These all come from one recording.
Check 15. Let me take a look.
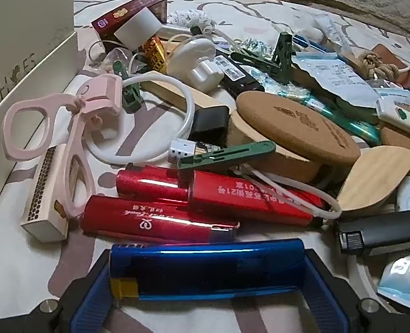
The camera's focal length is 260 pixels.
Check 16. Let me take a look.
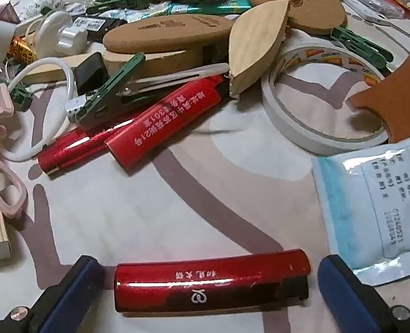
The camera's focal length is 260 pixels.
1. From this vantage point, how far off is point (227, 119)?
I'd say 5.7 in.
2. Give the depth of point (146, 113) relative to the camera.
It's 5.3 in away.
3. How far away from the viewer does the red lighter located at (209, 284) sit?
3.6 in from the camera.
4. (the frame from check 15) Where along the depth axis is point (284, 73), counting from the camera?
That's 9.2 in.
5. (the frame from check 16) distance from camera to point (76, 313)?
Close to 3.1 in.
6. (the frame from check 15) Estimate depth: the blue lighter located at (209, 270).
That's 3.8 in.
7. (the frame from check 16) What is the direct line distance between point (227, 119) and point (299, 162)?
roughly 1.8 in
